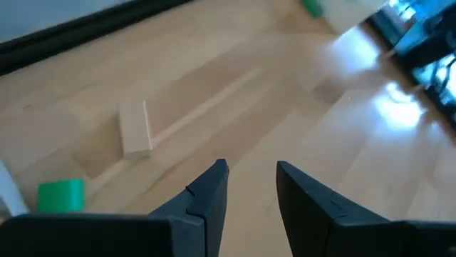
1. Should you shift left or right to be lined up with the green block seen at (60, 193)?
left
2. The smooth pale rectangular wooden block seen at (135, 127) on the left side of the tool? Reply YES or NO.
YES
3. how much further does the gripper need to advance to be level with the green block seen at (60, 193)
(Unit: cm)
about 8.7 cm
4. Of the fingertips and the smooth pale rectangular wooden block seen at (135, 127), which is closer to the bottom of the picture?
the fingertips
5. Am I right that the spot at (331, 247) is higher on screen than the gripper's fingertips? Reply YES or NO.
NO
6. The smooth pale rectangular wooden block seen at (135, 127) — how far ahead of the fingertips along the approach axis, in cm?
about 14.4 cm
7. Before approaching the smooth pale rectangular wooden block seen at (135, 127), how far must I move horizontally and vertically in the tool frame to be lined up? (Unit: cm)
left: 11.5 cm, down: 2.8 cm
